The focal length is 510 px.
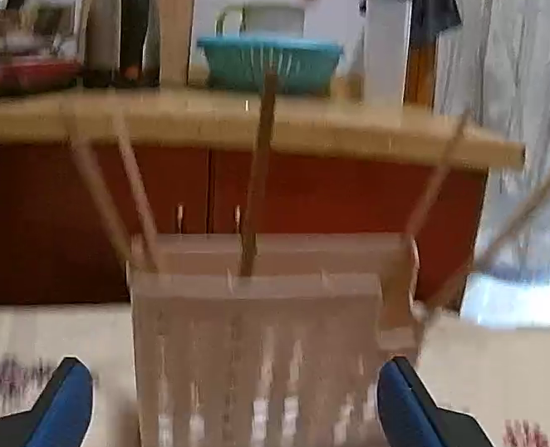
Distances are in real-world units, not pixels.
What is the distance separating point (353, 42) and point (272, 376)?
100.3 centimetres

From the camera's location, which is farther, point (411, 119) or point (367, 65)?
point (367, 65)

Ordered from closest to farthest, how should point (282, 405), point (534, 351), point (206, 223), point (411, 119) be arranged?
1. point (282, 405)
2. point (534, 351)
3. point (206, 223)
4. point (411, 119)

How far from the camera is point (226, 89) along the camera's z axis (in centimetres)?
99.4

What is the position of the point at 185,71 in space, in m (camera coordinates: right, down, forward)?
(-0.187, -0.327, 1.051)

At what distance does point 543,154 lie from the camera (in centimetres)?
146.9

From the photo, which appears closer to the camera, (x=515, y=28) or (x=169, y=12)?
(x=169, y=12)

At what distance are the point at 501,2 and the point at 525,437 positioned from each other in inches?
54.21

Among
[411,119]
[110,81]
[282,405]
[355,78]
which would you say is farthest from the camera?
[355,78]

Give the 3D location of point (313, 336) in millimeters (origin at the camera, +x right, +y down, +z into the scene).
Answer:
(22, 62, 279)

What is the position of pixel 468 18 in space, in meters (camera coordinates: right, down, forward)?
(0.577, -0.603, 1.354)

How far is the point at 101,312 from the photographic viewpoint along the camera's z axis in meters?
0.526

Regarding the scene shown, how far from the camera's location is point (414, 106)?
3.518 ft

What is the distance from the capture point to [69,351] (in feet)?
1.431

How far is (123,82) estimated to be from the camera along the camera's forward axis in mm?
864

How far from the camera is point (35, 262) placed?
66.3 cm

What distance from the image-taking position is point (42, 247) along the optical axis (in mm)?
657

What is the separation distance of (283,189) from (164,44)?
1.890 feet

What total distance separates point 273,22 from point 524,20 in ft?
2.961

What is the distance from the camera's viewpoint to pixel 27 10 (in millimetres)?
763

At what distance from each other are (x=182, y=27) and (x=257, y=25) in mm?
193

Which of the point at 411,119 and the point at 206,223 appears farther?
the point at 411,119

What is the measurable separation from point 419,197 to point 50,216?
0.494m
